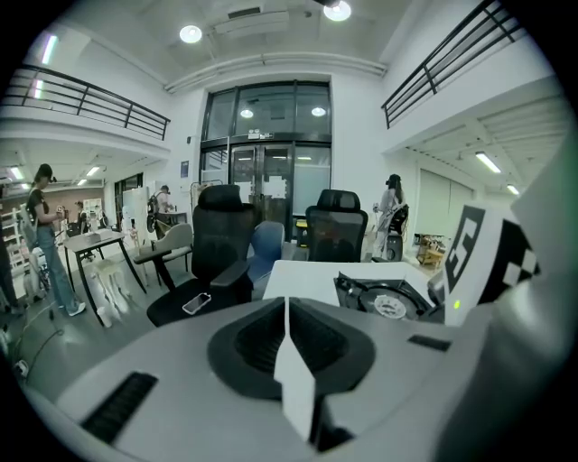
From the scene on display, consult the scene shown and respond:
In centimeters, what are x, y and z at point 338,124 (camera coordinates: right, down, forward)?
(117.7, -247.6, 254.9)

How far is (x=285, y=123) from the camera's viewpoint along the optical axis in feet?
9.410

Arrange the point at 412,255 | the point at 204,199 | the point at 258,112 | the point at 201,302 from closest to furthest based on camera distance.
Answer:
1. the point at 201,302
2. the point at 204,199
3. the point at 412,255
4. the point at 258,112

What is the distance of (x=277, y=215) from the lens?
132.08 inches

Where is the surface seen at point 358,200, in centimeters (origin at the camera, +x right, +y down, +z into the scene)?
(58.0, -24.8, 101.0)

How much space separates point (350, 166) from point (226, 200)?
2920 mm

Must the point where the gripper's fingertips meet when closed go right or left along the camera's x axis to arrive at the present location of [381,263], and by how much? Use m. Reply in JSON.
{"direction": "right", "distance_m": 0.465}

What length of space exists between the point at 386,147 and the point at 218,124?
4.385m

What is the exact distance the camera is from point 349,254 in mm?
1048

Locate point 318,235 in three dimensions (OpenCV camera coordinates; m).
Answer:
(0.250, 0.030, 1.072)

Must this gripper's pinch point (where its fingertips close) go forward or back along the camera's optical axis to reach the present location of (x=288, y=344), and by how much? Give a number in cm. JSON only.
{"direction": "forward", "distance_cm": 11.9}

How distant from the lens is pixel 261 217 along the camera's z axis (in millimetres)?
3392

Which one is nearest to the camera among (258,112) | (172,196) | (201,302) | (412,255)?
(201,302)

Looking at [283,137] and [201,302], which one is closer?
[201,302]

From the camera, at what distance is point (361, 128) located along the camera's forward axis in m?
2.503

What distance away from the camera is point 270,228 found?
137.1 cm

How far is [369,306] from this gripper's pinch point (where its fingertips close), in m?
0.215

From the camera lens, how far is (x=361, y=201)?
2.858 metres

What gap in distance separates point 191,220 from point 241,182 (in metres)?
1.729

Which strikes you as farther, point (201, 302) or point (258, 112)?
point (258, 112)

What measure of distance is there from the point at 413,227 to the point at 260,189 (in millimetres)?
4134

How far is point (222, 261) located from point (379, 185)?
345.6 cm

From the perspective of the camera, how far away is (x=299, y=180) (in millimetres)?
3167

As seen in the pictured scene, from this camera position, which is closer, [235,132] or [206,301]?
[206,301]

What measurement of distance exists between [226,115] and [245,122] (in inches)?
27.90

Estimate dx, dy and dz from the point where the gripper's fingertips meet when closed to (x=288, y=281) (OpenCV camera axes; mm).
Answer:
(-3, 124, 349)

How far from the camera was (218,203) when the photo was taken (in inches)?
33.49
